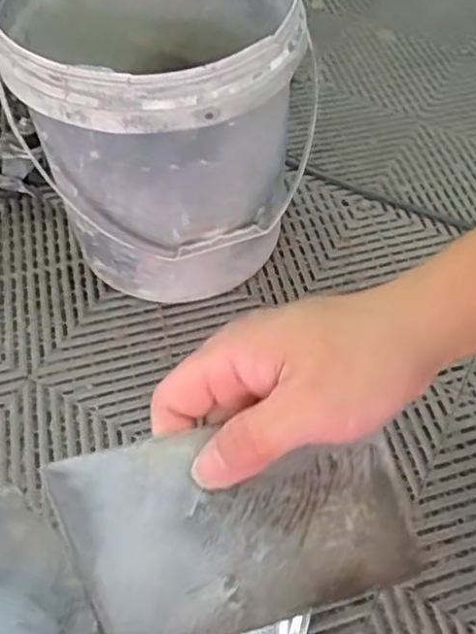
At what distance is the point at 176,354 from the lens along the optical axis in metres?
0.75

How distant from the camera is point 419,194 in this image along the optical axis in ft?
2.84

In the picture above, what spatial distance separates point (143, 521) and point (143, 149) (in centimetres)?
37.5

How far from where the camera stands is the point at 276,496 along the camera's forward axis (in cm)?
26.9

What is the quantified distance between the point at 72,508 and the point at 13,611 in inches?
1.51

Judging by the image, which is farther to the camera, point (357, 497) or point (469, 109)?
point (469, 109)

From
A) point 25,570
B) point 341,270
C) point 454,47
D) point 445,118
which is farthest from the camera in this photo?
point 454,47

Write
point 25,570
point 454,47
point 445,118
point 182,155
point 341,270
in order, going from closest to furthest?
1. point 25,570
2. point 182,155
3. point 341,270
4. point 445,118
5. point 454,47

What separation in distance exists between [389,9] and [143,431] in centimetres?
84.8

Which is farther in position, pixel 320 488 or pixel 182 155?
pixel 182 155

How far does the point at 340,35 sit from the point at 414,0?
0.18 m

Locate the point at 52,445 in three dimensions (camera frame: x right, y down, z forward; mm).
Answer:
(-179, 123, 700)

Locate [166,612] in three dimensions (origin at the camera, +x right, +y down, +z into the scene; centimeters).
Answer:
(-2.4, 10.1, 25.1)

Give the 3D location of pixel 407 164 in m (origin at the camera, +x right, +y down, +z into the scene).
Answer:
(0.237, -0.213, 0.900)

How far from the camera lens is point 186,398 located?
0.27 m

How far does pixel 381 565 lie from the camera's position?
0.26 meters

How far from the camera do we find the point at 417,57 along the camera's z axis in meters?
1.04

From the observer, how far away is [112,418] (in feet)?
2.33

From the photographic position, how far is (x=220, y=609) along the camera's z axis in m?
0.25

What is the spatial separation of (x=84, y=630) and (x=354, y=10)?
110.2 centimetres

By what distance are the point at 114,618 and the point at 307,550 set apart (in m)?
0.07

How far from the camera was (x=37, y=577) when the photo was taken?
253mm

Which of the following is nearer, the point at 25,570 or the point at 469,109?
the point at 25,570
